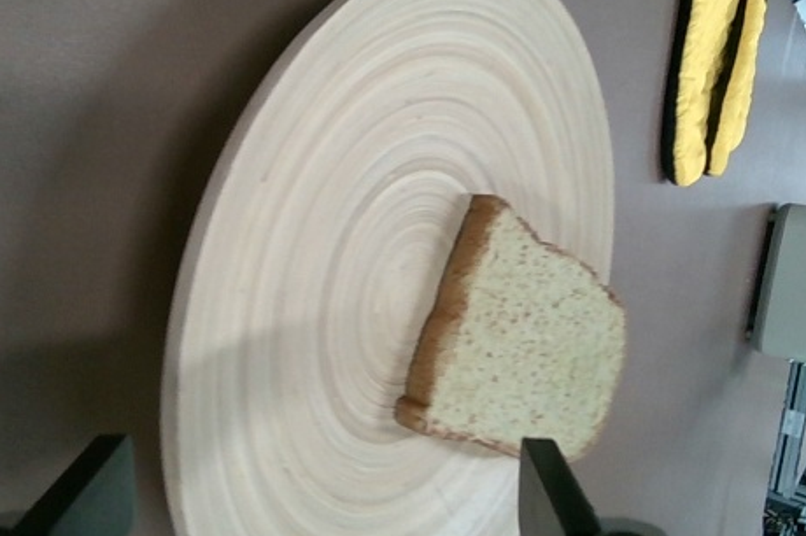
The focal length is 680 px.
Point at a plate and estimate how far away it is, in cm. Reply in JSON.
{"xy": [442, 84], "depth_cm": 29.5}
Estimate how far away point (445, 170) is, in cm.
32.0
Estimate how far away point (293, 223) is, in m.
0.240
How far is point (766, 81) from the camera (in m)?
0.925
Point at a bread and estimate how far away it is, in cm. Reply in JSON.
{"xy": [524, 337], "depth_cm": 35.0}
